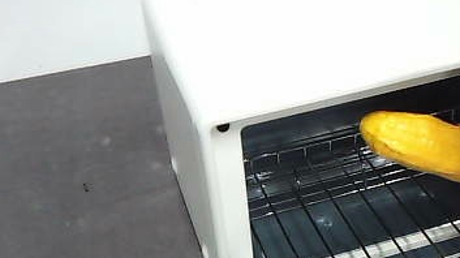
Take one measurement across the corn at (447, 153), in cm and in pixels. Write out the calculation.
Actual size ≈ 3.1 cm
Opposite edges: (442, 176), (454, 126)
Size in the image = √((454 - 442)² + (176 - 126)²) = 51 px
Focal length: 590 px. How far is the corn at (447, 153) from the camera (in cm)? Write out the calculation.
Distance = focal length × actual size / size in the image = 590 × 3.1 / 51 = 35.9 cm
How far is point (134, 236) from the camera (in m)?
0.549
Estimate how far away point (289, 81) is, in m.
0.348
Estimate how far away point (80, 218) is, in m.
0.575
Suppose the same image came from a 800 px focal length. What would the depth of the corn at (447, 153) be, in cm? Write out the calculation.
Distance = focal length × actual size / size in the image = 800 × 3.1 / 51 = 48.6 cm
